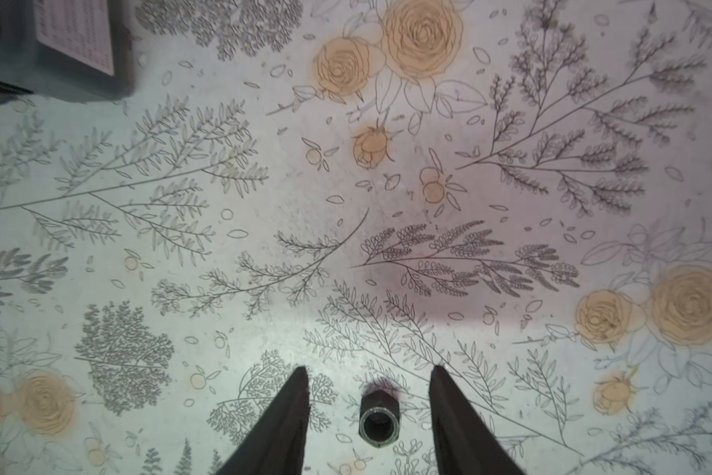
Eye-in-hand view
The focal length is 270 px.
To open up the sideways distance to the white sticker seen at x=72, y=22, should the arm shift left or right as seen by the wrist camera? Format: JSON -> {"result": "right"}
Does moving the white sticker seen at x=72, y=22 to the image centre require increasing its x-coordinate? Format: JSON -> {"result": "yes"}
